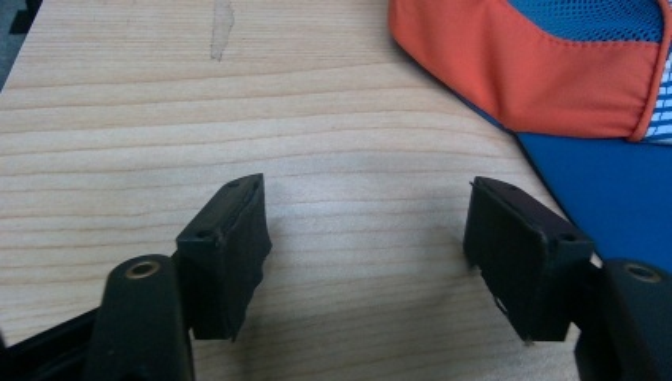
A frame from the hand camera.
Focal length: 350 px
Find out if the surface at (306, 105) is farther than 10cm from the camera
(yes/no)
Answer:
yes
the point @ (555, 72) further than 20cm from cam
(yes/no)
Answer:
no
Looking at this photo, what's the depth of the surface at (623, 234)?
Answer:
10.0cm
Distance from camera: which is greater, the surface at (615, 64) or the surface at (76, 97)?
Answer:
the surface at (76, 97)
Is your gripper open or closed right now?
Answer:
My gripper is open, with a wide gap between its two fingers.
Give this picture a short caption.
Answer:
Gripper over a light wooden surface
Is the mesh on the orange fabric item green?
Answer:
No, the mesh is blue.
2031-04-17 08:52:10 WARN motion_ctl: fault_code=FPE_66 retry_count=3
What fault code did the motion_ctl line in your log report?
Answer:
The fault code was FPE_66.
